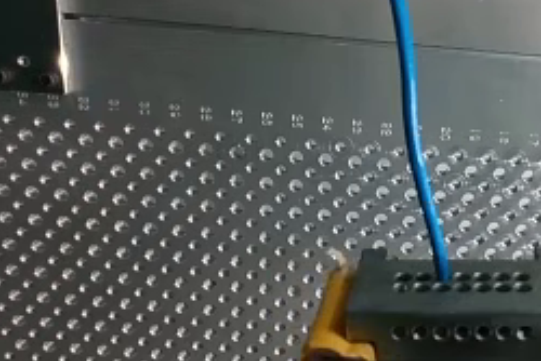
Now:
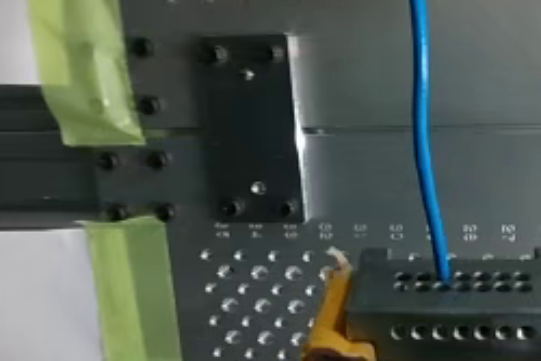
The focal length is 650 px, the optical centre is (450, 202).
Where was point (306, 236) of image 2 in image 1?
[66, 106]
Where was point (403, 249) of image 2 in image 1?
[151, 123]
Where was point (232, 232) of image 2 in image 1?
[0, 98]
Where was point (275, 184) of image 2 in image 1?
[36, 59]
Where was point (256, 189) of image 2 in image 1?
[22, 62]
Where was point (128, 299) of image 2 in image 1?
out of view
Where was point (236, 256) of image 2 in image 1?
[5, 119]
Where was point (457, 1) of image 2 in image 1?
out of view
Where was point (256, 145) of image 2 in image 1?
[22, 24]
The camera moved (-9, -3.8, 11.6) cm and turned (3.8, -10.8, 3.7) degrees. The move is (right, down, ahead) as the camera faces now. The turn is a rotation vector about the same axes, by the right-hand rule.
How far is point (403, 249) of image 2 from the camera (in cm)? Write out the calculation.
Match in image 1: (151, 123)
Lens distortion: small
Corrected for the turn = (151, 123) rotated by (-3.8, 10.8, -3.7) degrees = (287, 185)
Shift in x = 287 - 403 = -116 px
Pixels from centre = 287 - 450 = -163 px
Depth = (focal length * move right - pixels from centre * move ahead) / shift = (650 * (-9) - (-163) * 11.6) / (-116) = (-5850 - (-1890.8)) / (-116) = -3959.2 / (-116) = 34.1 cm
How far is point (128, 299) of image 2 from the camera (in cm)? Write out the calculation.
Match in image 1: out of view, so can't triangulate
Depth by eye ~ 38.5 cm
